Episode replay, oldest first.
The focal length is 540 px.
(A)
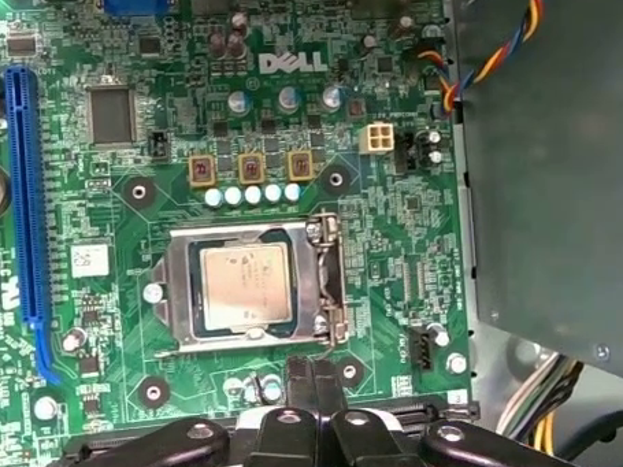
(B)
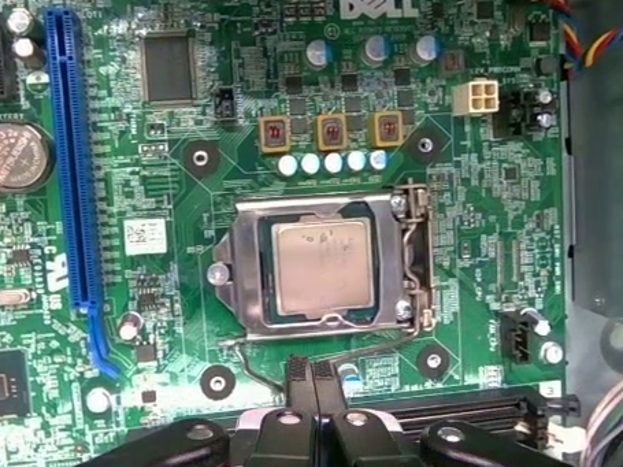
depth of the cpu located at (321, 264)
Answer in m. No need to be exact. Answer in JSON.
{"value_m": 0.18}
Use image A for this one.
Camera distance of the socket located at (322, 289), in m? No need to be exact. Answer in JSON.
{"value_m": 0.21}
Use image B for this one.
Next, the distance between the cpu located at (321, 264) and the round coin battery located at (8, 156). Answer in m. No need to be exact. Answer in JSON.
{"value_m": 0.10}
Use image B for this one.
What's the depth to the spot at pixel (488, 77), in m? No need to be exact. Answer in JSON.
{"value_m": 0.19}
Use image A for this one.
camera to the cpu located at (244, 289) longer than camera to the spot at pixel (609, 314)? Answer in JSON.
{"value": true}
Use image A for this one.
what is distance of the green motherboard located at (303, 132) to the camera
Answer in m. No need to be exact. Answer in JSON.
{"value_m": 0.21}
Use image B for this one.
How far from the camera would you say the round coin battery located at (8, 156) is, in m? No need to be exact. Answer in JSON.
{"value_m": 0.16}
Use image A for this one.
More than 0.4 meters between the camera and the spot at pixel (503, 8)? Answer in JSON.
{"value": false}
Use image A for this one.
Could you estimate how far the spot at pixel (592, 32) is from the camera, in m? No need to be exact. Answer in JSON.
{"value_m": 0.15}
